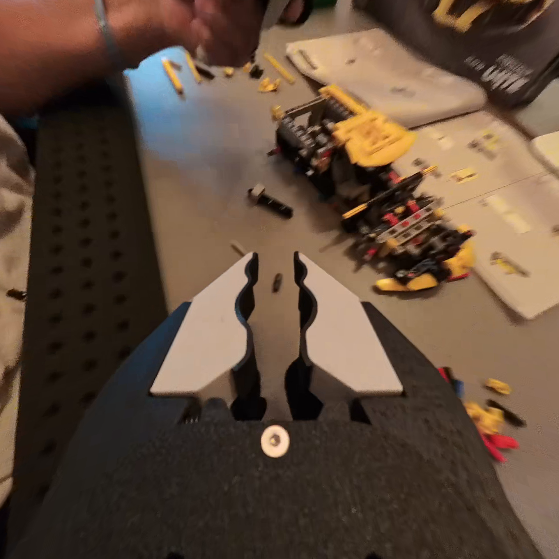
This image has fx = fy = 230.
What is the depth value of the surface at <544, 169>?
(A) 584 mm (B) 1153 mm (C) 296 mm
C
From the camera, how far is the surface at <1, 109>?
(A) 505 mm (B) 76 mm (C) 269 mm (D) 143 mm
C
If I'm looking through this camera, how far away is the surface at <527, 284>?
(A) 352 mm (B) 228 mm (C) 148 mm (D) 543 mm
B
Please identify which of the surface at <73, 383> and the surface at <550, 314> is nearest the camera.
(A) the surface at <73, 383> (B) the surface at <550, 314>
A
Does the camera see the surface at <115, 394> at a greater distance than the surface at <144, 205>?
(A) Yes (B) No
B
Checking: how far is the surface at <544, 169> from the surface at <527, 284>?
(A) 85 mm (B) 183 mm (C) 125 mm
B
The surface at <144, 205> and the surface at <1, 109>: distance?
(A) 423 mm (B) 220 mm (C) 814 mm (D) 1566 mm
B
